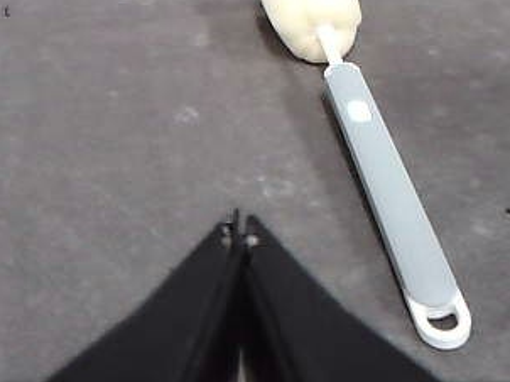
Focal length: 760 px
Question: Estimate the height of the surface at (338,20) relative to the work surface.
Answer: 3.0 cm

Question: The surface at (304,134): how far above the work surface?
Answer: 0.0 cm

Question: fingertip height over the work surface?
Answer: 12.4 cm

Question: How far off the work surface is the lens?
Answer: 21.6 cm

